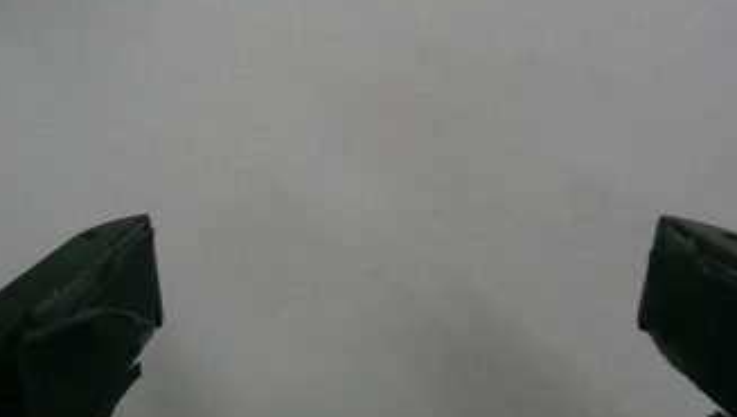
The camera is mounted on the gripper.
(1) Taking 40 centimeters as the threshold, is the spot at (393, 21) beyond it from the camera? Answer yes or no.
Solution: no
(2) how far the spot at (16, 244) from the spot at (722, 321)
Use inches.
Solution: 8 inches
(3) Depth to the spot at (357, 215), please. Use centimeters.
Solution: 16 centimeters
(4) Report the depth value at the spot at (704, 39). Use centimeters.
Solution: 18 centimeters
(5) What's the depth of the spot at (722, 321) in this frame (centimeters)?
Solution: 7 centimeters
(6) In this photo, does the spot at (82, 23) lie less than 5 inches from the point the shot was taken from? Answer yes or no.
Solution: no
